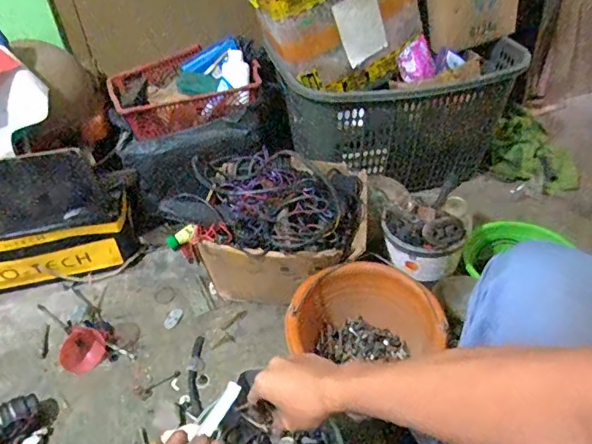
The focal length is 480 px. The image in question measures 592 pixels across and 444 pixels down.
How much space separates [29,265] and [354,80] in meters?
0.821

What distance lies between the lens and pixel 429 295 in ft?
2.713

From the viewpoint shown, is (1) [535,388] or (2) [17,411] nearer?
(1) [535,388]

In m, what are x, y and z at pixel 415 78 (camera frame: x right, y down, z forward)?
(0.270, -0.324, 1.091)

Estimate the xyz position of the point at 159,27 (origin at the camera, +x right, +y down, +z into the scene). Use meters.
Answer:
(-0.344, -0.489, 1.216)

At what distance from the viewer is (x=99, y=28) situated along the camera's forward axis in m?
1.174

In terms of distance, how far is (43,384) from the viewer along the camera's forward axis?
2.995ft

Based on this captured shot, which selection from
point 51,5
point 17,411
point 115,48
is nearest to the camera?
point 17,411

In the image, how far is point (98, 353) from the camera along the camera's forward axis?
0.942 metres

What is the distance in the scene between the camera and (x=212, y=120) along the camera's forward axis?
1.073 meters

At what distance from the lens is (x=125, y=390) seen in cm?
88.9

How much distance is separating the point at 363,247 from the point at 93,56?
0.827 meters

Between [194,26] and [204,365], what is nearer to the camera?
[204,365]

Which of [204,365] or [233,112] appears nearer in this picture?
[204,365]

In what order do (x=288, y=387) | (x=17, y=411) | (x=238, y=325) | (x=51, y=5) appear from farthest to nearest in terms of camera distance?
1. (x=51, y=5)
2. (x=238, y=325)
3. (x=17, y=411)
4. (x=288, y=387)

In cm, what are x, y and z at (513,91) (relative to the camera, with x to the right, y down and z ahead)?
(51.4, -31.0, 114.5)

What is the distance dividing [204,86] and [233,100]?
10.4 centimetres

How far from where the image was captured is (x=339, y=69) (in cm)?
105.6

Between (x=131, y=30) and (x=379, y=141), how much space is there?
2.201 feet

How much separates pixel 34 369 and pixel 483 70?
3.791 feet

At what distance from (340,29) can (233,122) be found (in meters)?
0.301

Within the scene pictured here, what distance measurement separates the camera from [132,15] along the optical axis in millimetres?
1185

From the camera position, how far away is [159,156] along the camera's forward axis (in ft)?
3.476
